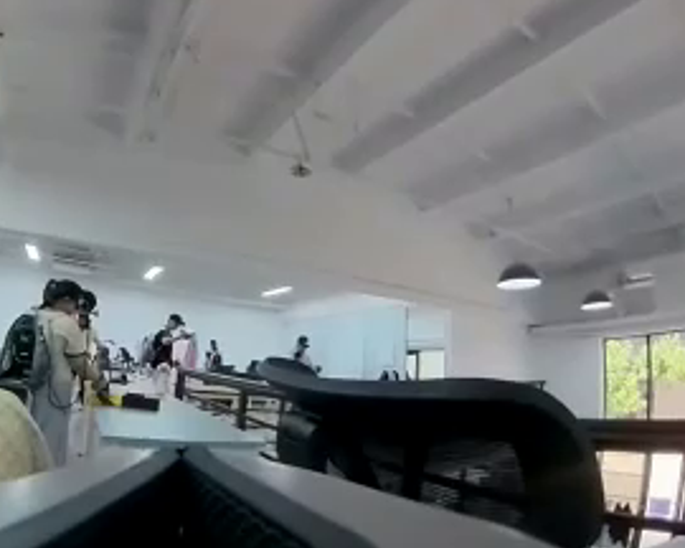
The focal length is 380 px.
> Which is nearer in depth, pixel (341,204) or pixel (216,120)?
Pixel (216,120)
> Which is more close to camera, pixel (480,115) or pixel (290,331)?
Pixel (480,115)
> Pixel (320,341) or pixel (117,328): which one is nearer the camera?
Pixel (117,328)
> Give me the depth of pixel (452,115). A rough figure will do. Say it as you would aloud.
Three hundred eighty centimetres
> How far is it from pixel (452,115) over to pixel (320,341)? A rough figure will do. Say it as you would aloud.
Three hundred thirty-nine centimetres
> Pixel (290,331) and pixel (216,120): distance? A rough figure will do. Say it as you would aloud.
Three hundred six centimetres
